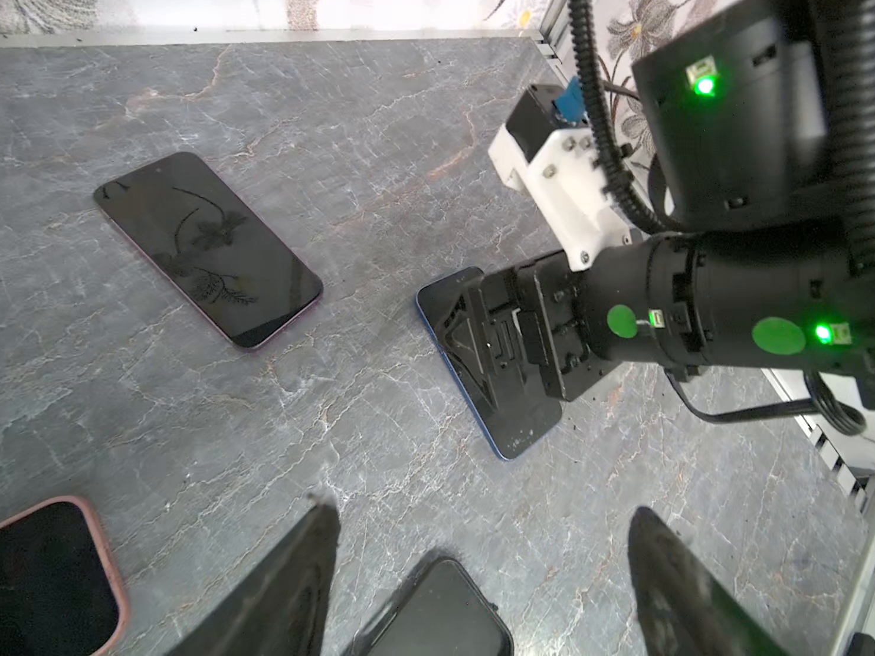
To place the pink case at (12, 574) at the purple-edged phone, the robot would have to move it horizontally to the right in the image.
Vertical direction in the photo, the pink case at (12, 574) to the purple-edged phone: up.
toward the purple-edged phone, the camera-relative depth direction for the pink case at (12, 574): farther
